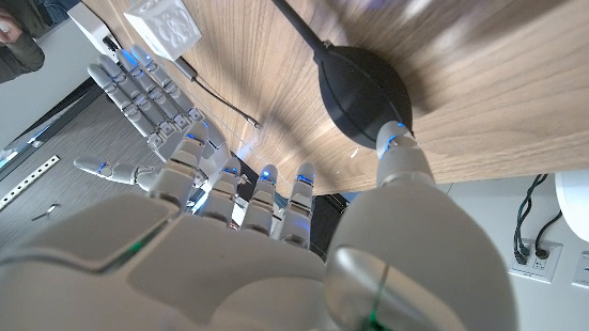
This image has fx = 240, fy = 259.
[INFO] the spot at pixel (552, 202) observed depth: 919 mm
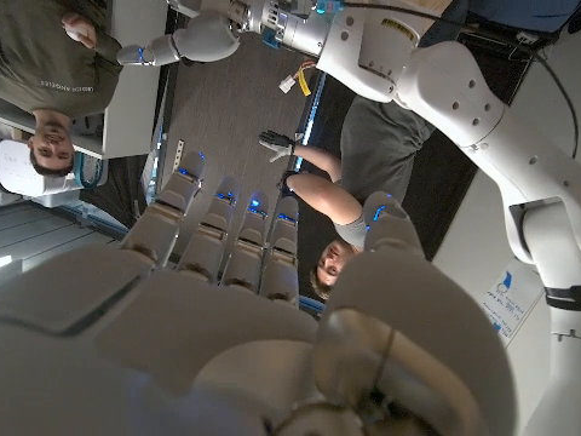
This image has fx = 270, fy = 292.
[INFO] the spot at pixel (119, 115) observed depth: 1822 mm
